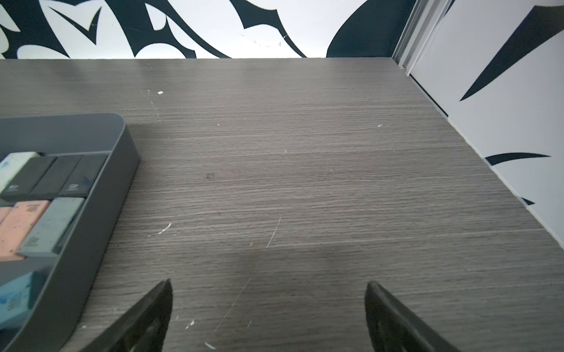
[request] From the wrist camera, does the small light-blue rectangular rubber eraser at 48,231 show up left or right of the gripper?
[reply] left
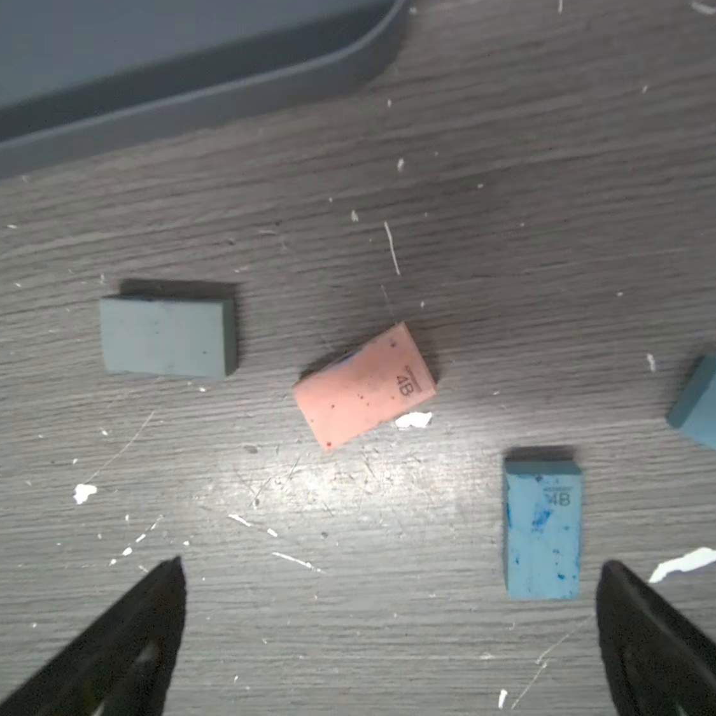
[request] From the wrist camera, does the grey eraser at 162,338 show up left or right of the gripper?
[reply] left
